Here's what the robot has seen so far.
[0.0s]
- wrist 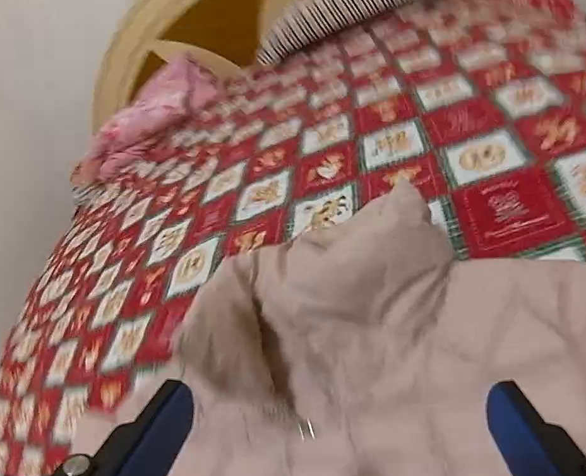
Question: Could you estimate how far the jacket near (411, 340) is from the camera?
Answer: 22.5 centimeters.

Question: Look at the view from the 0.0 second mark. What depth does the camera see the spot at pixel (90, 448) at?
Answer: 27.4 centimeters.

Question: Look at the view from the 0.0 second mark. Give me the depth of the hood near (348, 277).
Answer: 23.9 centimeters.

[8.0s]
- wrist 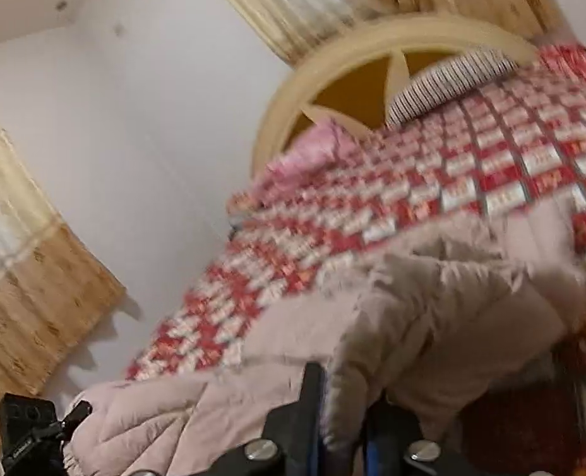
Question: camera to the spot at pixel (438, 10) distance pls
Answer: 158.2 centimeters.

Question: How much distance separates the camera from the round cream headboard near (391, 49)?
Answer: 175.5 centimeters.

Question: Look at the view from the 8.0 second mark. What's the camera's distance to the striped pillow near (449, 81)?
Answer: 146.4 centimeters.

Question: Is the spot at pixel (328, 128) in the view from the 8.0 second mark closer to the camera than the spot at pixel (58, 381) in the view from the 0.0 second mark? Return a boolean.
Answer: False

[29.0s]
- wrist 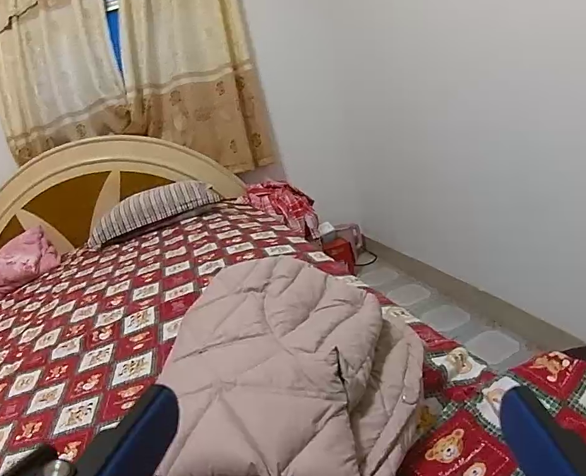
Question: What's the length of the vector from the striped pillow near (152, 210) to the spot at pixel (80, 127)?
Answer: 73.0 centimeters.

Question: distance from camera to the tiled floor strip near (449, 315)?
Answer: 159.2 centimeters.

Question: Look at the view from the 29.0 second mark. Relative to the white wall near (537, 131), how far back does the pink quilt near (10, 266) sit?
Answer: 39.8 centimeters.

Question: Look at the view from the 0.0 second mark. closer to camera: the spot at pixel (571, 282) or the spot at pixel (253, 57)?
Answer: The spot at pixel (571, 282).

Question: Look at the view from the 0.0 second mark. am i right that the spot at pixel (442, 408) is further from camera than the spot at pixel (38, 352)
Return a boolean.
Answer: False

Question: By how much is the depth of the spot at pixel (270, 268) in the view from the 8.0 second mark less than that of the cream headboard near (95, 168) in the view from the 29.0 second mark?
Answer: 72.5 centimeters.

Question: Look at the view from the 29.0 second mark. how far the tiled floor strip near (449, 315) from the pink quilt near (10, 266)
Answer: 199.4 centimeters.

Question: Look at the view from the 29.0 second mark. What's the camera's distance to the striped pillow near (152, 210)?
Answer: 166.5 centimeters.

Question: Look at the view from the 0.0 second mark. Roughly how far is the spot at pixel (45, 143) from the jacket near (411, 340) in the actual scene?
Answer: 232.6 centimeters.

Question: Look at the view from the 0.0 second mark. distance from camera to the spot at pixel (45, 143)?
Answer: 187.0 centimeters.

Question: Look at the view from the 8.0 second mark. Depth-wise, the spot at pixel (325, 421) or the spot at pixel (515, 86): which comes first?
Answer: The spot at pixel (325, 421).

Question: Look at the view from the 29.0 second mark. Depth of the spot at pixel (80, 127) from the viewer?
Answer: 182.3 centimeters.

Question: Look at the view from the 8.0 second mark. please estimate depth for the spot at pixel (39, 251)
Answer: 179.4 centimeters.

